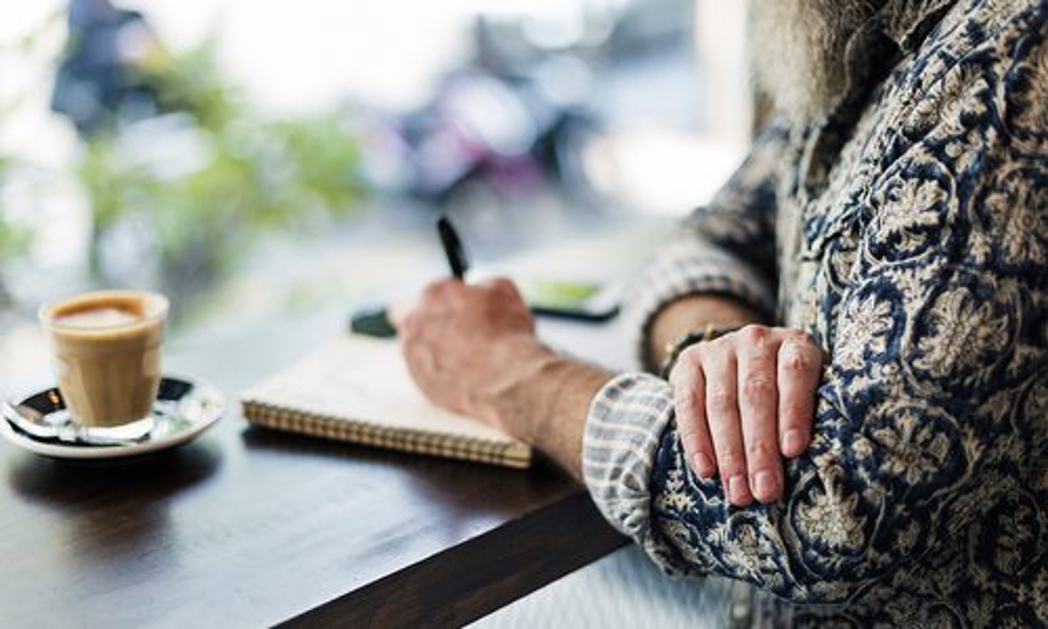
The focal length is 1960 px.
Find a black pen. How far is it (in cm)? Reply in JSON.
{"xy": [451, 248], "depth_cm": 133.5}
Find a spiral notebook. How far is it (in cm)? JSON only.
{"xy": [372, 405], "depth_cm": 126.8}
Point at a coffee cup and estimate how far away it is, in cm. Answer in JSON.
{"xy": [107, 359], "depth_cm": 122.3}
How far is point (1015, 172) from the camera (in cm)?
99.9
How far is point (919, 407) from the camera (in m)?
1.005
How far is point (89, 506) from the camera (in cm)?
117.1
